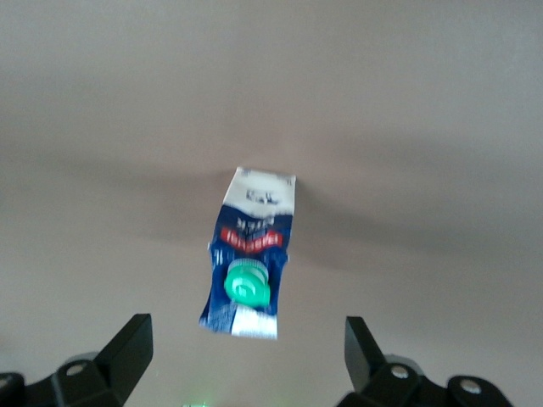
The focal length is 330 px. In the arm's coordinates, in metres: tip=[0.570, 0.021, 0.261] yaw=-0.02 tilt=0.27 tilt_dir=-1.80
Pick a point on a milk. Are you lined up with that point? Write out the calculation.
Milk: at (251, 253)
Spot straight below the gripper: (273, 183)
Gap right in the image ≈ -0.011 m
Gap up in the image ≈ -0.011 m
Image right, in the arm's axes = (cos(yaw), sin(yaw)) = (cos(-0.02), sin(-0.02)) = (1.000, -0.020)
Image up, in the arm's axes = (-sin(yaw), cos(yaw)) = (0.020, 1.000)
Move = gap right × image right + gap up × image up = -0.011 × (1.000, -0.020) + (-0.011) × (0.020, 1.000) = (-0.011, -0.011) m
New position = tip + move = (0.570, 0.021) + (-0.011, -0.011) = (0.559, 0.010) m
Distance to move = √((-0.011)² + (-0.011)²) = 0.016 m
Lined up (within 0.02 m)? 0.016 < 0.02, so yes
